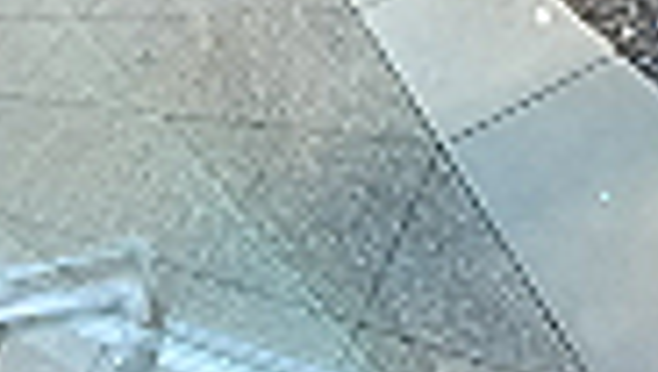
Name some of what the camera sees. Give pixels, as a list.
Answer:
- bent silver door handle (53, 311)

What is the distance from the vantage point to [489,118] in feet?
5.325

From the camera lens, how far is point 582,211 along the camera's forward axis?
1331 millimetres

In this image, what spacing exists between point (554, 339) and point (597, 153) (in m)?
0.661

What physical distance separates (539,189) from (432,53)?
596mm

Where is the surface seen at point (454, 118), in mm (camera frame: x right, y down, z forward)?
(326, -177, 1669)

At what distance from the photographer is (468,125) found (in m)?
1.638

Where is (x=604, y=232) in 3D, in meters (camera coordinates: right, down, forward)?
(0.554, 0.094, 1.281)

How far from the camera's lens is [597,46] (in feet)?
5.221

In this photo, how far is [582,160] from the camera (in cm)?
147.0

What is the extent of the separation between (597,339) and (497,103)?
2.566 ft

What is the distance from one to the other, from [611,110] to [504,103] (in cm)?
25.7

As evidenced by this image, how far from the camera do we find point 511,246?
109.2cm

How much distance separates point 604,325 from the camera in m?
1.004

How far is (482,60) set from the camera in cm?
172.7
